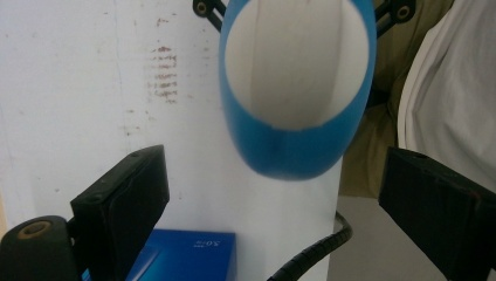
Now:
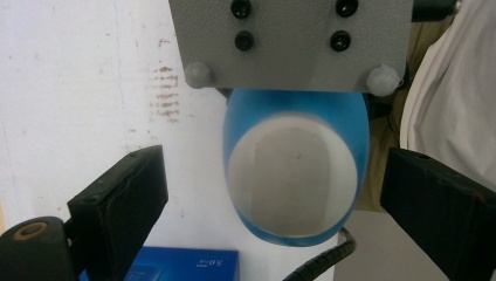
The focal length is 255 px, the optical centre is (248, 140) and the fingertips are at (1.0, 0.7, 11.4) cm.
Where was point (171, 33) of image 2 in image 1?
[170, 12]
